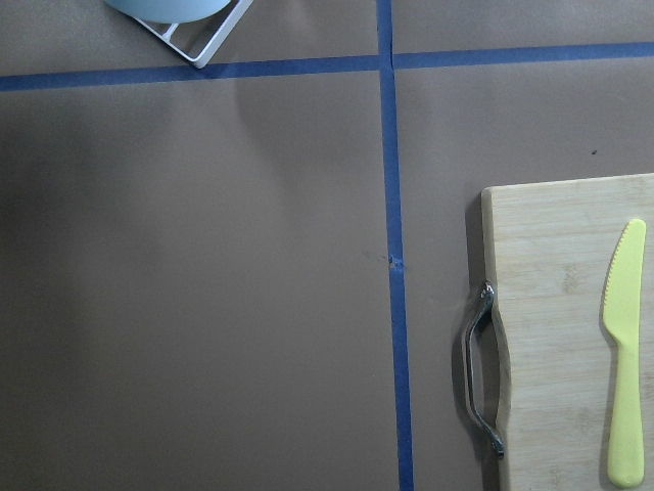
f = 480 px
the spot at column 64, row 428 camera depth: 318 mm.
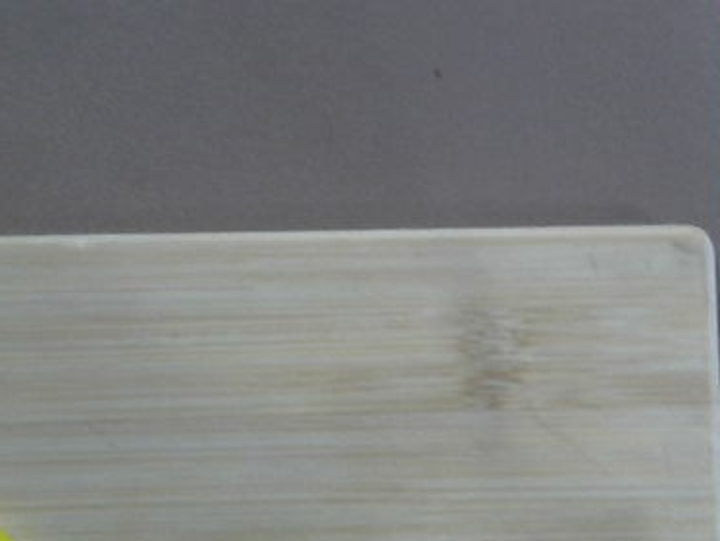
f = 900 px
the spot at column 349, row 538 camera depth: 166 mm.
